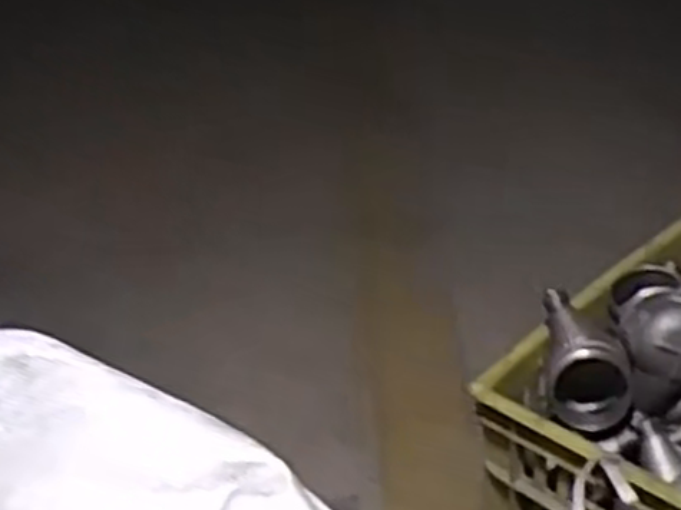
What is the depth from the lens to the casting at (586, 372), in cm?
106.2
